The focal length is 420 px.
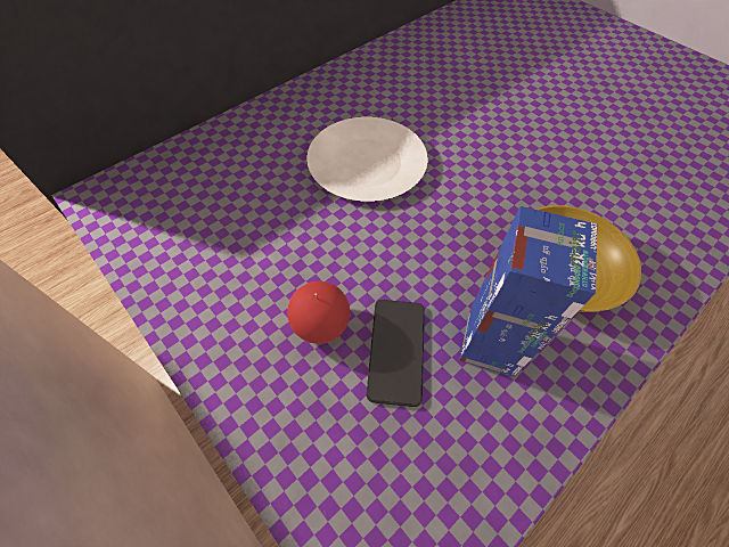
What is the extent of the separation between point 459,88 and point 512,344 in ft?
2.017

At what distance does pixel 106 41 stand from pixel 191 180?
0.229m

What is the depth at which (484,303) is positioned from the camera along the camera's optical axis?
463mm

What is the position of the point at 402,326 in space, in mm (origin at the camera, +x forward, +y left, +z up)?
(569, -52, -73)

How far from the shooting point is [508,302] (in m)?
0.404

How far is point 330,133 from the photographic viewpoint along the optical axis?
30.25 inches

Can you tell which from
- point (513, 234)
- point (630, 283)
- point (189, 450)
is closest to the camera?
point (513, 234)

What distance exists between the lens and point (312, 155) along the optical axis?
735mm

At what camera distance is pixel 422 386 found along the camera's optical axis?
52.6cm

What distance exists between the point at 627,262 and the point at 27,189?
207.7 cm

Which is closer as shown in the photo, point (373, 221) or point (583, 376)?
point (583, 376)

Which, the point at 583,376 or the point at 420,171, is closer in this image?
the point at 583,376

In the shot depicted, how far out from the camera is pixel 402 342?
55.6 cm

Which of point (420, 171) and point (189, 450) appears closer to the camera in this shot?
point (420, 171)

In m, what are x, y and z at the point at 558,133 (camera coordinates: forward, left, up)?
(0.795, -0.372, 0.267)

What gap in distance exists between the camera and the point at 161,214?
681 mm

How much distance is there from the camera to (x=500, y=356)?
50.3 centimetres

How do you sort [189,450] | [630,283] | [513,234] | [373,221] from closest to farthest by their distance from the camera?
[513,234] → [630,283] → [373,221] → [189,450]

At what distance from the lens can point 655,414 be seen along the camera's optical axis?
1228mm

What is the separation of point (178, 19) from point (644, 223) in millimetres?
826

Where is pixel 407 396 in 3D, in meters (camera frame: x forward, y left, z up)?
(0.518, -0.053, -0.153)

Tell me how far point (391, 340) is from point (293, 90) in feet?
1.925

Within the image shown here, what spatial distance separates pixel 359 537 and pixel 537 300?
0.313 meters
